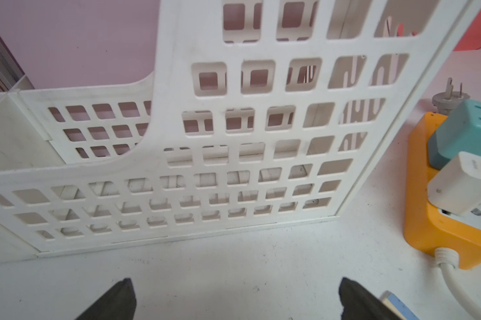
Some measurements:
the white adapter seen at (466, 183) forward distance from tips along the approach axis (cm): 7.0
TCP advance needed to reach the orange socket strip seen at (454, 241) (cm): 5.8
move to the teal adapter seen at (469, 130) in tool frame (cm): right by 18.4, then up by 3.7, then forward by 10.3
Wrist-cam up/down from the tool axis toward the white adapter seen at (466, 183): up
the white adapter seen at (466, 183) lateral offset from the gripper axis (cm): right by 16.3
